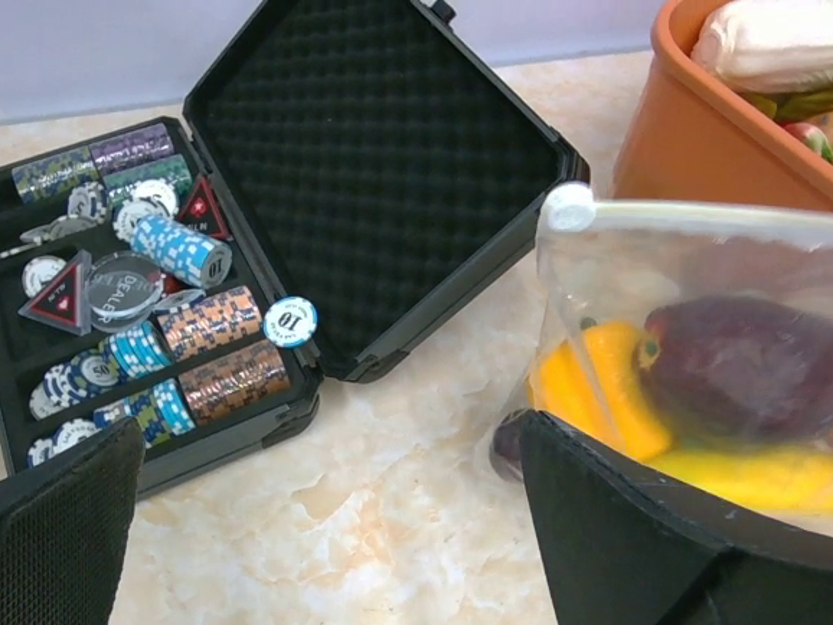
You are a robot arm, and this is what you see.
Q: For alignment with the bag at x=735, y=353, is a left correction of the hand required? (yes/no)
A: no
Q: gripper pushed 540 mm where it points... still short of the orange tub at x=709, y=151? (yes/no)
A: no
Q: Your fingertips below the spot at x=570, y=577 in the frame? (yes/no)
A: No.
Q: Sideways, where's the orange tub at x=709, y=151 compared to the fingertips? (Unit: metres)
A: Approximately 0.263 m right.
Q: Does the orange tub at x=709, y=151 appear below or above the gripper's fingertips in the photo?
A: The orange tub at x=709, y=151 appears above the gripper's fingertips in the photo.
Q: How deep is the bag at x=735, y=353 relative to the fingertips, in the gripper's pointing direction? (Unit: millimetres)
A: The bag at x=735, y=353: 84 mm.
